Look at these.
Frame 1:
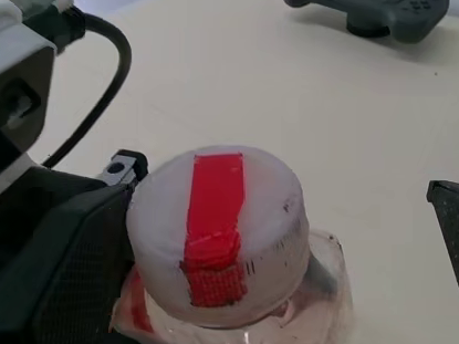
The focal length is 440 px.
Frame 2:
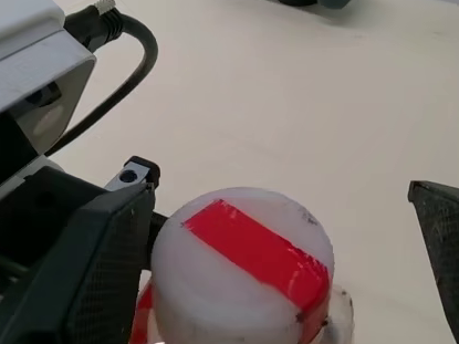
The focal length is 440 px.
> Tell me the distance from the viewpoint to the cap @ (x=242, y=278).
I'd say 3.5 inches.
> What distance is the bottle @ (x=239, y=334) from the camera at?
The bottle @ (x=239, y=334) sits about 3.5 inches away.
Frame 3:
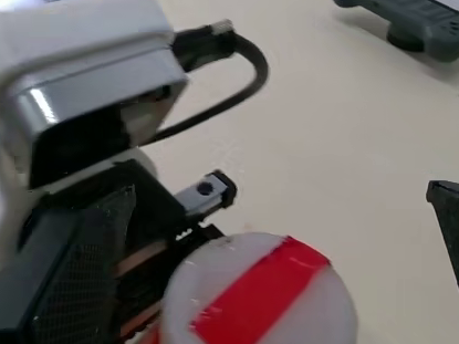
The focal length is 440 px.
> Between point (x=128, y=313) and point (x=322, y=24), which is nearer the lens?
Point (x=128, y=313), it seems.
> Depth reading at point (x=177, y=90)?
About 4.6 inches from the camera.
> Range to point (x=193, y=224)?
Maybe 6.1 inches.
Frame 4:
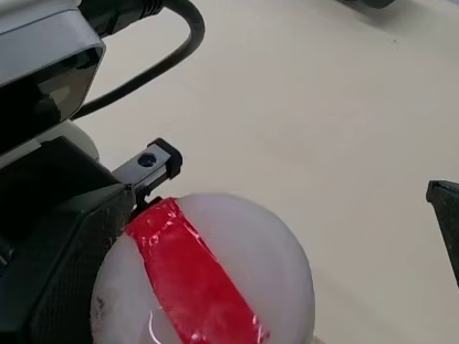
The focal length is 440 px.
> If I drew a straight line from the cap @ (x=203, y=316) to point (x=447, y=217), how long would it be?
Just about 2.2 inches.
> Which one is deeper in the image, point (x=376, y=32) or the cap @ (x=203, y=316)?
That's point (x=376, y=32).
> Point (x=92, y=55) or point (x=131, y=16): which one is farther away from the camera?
Point (x=131, y=16) is the more distant one.
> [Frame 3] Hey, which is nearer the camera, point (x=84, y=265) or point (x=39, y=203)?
It's point (x=84, y=265).
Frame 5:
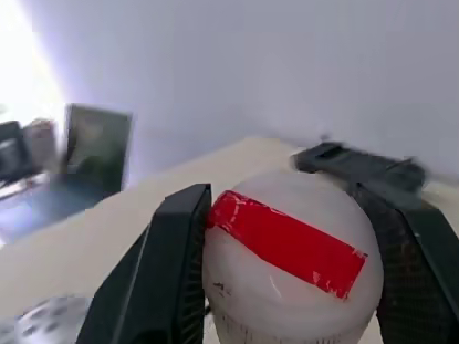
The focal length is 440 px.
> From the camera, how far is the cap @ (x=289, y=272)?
About 2.9 inches from the camera.
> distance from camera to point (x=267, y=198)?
I'd estimate 3.3 inches.
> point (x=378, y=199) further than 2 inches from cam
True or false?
true
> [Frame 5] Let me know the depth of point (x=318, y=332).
It's roughly 2.9 inches from the lens.
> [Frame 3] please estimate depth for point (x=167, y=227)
It's 5.6 inches away.
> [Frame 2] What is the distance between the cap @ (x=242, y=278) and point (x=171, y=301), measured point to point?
Roughly 0.6 inches in a straight line.
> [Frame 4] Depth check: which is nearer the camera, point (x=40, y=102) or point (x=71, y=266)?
Point (x=71, y=266).
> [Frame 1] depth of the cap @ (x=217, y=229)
Roughly 3.3 inches from the viewpoint.
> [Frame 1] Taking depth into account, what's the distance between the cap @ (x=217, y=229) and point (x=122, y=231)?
roughly 0.8 inches
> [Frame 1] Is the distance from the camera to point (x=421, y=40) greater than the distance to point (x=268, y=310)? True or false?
true
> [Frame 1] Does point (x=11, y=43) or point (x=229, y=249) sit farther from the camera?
point (x=11, y=43)
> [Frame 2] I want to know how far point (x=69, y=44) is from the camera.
About 4.3 inches.
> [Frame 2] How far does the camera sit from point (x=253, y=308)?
Point (x=253, y=308) sits about 3.4 inches away.
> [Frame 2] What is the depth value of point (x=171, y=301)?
Roughly 3.6 inches from the viewpoint.
